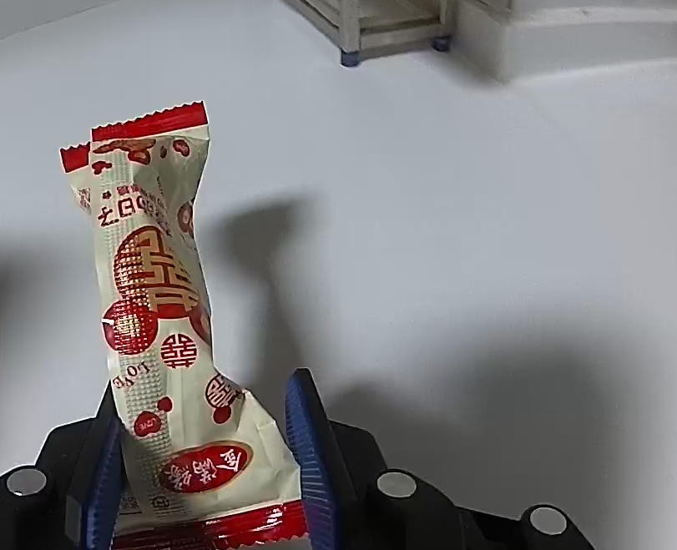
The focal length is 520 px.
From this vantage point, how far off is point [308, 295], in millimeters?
192 millimeters
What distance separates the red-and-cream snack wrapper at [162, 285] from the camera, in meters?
0.105 meters
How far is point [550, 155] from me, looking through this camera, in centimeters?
25.3 centimeters
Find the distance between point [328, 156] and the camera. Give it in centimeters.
24.4 centimeters
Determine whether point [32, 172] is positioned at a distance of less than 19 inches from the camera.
Yes
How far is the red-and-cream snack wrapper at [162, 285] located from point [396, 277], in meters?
0.112 meters
